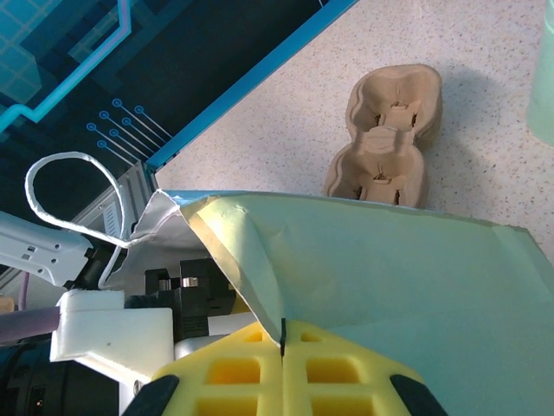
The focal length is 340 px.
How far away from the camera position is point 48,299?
66.8 cm

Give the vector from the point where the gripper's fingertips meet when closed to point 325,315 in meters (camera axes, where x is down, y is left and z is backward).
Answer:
(-0.002, -0.013, -0.013)

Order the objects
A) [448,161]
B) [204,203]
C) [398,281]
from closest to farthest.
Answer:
[204,203] < [398,281] < [448,161]

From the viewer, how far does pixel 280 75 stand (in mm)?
662

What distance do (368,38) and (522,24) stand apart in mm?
224

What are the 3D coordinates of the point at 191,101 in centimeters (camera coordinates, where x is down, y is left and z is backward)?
(-23.7, 18.7, -73.2)

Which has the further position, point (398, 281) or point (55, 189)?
point (55, 189)

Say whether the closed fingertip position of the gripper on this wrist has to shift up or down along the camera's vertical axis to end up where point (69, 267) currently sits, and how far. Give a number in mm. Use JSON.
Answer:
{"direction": "down", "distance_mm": 37}

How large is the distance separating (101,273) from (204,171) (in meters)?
0.267

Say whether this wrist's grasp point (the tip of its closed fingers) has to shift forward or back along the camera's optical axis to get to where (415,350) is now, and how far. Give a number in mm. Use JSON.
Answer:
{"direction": "forward", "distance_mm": 28}

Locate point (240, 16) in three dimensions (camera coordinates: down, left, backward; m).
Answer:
(-0.378, 0.074, -0.654)

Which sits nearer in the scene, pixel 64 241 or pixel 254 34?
pixel 64 241

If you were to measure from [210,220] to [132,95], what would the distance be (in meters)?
0.675

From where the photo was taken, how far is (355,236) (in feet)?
0.429

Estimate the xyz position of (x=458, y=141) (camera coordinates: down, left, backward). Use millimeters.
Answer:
(-89, -230, -430)

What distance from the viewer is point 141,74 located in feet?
2.135

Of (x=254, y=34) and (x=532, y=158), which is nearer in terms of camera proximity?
(x=532, y=158)

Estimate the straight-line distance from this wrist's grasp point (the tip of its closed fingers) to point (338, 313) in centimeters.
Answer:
2.4

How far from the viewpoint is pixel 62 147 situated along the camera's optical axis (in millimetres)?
679

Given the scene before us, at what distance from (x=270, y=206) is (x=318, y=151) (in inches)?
17.06

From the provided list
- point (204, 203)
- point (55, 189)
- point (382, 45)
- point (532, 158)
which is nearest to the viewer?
point (204, 203)

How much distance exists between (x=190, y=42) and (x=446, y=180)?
0.527 m

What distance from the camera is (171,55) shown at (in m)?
0.651

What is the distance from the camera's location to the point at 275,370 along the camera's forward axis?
0.064 meters

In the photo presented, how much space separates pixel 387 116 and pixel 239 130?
30.0 cm

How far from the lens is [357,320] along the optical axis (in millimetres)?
113

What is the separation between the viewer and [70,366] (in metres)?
0.143
